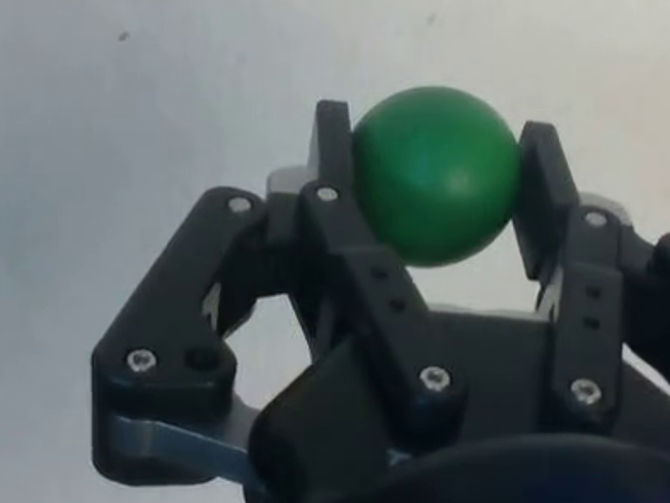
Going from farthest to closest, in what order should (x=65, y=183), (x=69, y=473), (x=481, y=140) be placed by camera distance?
(x=69, y=473) > (x=65, y=183) > (x=481, y=140)

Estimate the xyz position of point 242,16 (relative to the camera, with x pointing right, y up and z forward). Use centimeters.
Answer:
(-3.4, 8.6, 38.6)

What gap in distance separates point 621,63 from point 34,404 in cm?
30.4

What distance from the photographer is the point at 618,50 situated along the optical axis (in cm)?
40.3

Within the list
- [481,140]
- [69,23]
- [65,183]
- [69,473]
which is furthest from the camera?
[69,473]

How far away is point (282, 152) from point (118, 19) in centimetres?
8.1

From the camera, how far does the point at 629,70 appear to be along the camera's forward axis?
408mm

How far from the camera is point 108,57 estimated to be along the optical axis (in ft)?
1.29

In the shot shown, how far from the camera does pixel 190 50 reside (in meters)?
0.39

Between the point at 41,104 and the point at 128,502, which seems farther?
the point at 128,502

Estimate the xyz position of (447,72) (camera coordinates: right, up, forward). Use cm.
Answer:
(4.3, 6.9, 40.4)

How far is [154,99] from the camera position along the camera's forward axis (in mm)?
403

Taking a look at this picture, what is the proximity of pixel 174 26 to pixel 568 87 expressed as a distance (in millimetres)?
153

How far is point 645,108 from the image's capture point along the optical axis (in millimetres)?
418

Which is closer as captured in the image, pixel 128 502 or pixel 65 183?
pixel 65 183

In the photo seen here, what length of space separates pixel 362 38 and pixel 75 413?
232 millimetres

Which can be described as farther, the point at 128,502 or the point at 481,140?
the point at 128,502

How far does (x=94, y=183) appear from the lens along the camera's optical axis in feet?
1.39

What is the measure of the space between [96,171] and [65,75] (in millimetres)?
42

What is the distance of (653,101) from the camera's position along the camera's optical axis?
0.42 m

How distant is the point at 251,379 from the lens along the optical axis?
0.49 m

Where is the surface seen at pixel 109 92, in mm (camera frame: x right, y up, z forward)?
(-87, 61, 401)

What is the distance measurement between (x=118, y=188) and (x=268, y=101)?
0.240ft
